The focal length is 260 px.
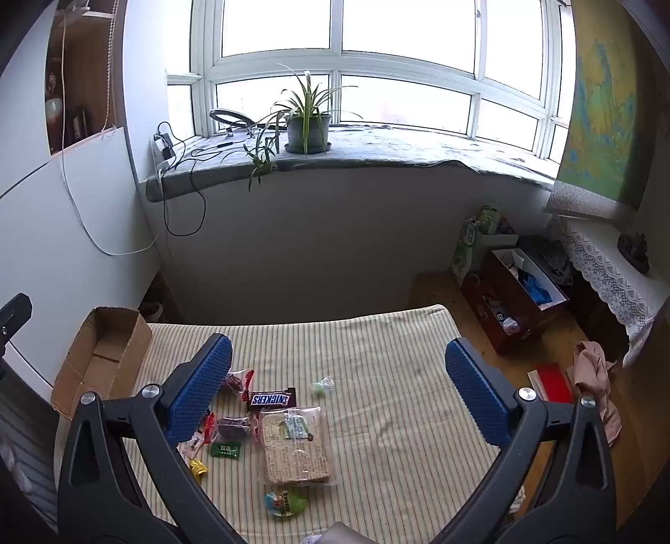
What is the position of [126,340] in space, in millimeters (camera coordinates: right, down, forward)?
(-432, 156, 383)

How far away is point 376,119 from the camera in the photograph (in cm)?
127.8

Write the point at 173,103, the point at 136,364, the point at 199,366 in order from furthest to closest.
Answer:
1. the point at 173,103
2. the point at 136,364
3. the point at 199,366

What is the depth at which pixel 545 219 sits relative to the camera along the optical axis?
2.752ft

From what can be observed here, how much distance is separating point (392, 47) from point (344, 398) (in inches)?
61.82

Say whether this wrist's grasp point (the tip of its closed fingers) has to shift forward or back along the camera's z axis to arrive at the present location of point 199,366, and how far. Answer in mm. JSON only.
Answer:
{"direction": "back", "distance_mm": 47}

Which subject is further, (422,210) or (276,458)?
(422,210)

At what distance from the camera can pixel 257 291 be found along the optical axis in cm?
89.7

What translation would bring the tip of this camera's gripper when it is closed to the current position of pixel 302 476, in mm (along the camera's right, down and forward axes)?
(-42, 216, 101)

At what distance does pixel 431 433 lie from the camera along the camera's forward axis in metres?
0.294

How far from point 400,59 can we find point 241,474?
1.688 meters

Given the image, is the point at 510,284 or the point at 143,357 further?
the point at 510,284

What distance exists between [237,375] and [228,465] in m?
0.143

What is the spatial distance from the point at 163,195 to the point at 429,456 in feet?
2.932

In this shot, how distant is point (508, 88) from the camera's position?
3.547ft

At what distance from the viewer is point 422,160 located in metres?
0.708

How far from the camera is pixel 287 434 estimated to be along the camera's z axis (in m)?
0.276

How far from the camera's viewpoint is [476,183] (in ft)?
2.403

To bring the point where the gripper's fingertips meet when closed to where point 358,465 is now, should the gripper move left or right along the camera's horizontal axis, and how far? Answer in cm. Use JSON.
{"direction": "right", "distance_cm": 2.8}

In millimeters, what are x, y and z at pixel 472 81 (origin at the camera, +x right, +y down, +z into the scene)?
(810, -1091, 1080)

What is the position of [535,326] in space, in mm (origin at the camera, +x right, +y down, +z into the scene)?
(593, 182, 585)

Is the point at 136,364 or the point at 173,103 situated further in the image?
the point at 173,103

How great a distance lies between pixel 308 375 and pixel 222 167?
582mm

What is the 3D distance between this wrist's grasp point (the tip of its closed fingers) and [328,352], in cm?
30.6

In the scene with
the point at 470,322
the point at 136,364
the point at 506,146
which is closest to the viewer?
the point at 136,364

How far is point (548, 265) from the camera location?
716mm

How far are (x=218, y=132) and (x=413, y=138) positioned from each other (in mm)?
1025
